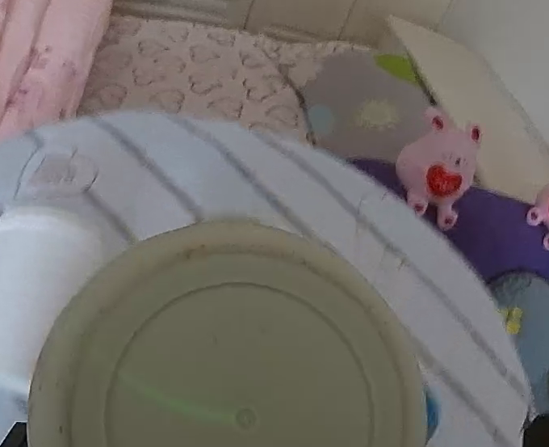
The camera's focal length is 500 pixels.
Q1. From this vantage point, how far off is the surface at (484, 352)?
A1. 0.393 metres

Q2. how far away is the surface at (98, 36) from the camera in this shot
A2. 1.027 metres

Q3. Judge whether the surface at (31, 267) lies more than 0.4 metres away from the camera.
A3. no

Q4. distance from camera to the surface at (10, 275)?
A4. 0.239 metres

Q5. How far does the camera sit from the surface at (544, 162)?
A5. 1.283 metres

